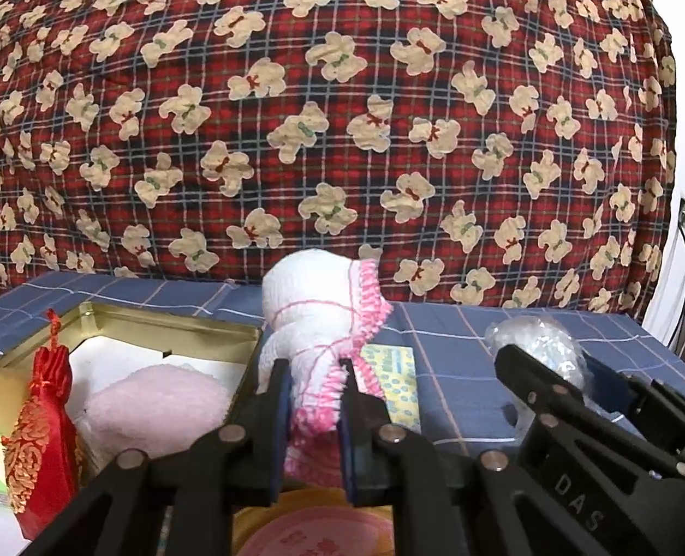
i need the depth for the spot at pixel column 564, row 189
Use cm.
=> I'd say 45.0 centimeters.
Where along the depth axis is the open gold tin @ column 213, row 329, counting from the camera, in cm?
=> The camera is 26.2 centimeters from the open gold tin @ column 213, row 329.
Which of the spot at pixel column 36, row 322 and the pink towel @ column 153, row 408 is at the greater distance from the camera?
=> The spot at pixel column 36, row 322 is further.
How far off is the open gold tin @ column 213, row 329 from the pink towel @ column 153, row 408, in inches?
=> Straight line: 5.2 inches.
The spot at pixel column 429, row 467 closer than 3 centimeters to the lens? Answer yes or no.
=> no
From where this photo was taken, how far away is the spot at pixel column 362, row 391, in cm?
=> 10.5 centimeters or so.
